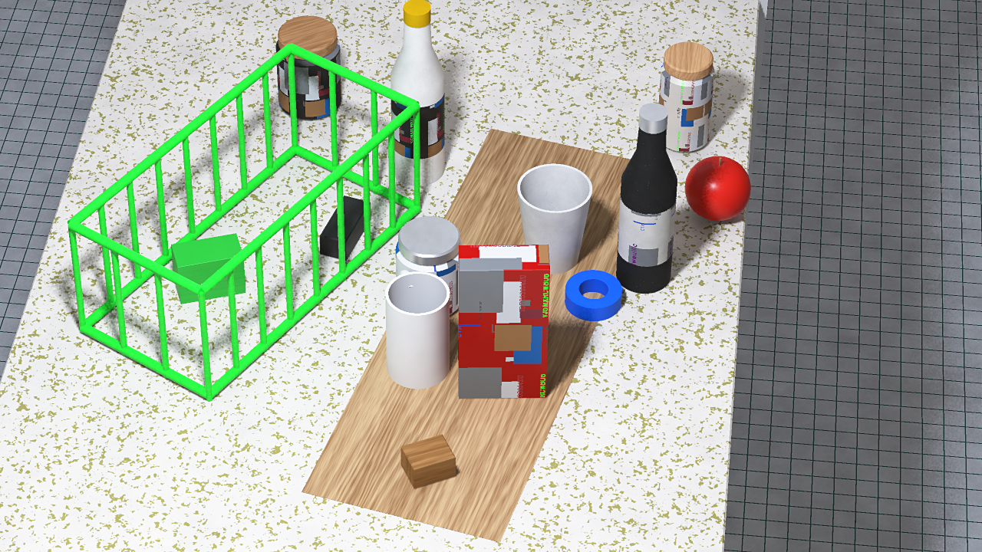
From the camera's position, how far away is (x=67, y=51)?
485.1 centimetres

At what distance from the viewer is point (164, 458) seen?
9.771ft

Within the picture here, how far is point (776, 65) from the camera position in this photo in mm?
4845

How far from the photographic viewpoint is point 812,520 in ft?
13.41

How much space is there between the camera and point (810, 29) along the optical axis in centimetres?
491.8

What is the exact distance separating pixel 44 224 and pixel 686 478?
5.987 ft

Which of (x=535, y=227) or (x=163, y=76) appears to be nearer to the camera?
(x=535, y=227)

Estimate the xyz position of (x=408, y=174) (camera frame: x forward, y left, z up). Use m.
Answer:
(3.288, 0.093, 0.115)

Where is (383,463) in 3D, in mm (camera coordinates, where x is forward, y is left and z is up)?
(2976, 110, -192)

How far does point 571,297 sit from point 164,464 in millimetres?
482

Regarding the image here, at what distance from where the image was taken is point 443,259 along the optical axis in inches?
121.12

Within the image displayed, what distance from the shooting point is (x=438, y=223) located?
310.7 centimetres

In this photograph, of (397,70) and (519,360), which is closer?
(519,360)

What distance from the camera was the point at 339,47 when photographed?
10.976 ft

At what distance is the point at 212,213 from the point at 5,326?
47.38 inches

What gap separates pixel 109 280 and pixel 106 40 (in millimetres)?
1825

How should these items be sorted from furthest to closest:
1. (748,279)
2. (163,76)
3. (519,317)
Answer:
(748,279)
(163,76)
(519,317)
